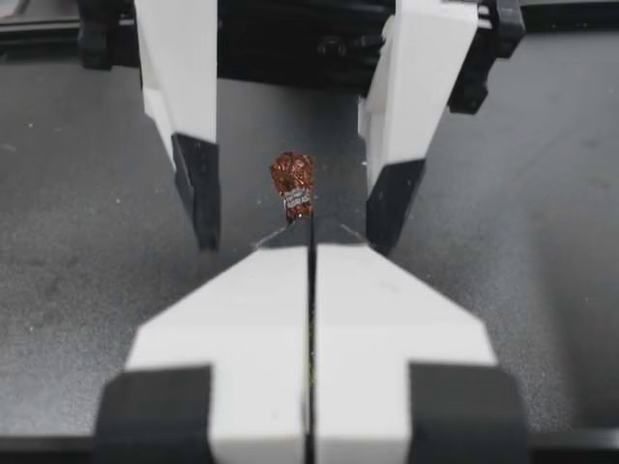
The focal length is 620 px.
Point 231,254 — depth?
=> Roughly 412mm
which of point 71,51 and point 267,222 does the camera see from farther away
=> Point 71,51
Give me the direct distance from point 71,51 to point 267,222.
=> Roughly 289mm
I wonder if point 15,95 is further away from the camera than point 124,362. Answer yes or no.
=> Yes
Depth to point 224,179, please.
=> Roughly 457mm
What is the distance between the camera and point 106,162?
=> Roughly 473mm
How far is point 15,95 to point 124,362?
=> Roughly 296mm
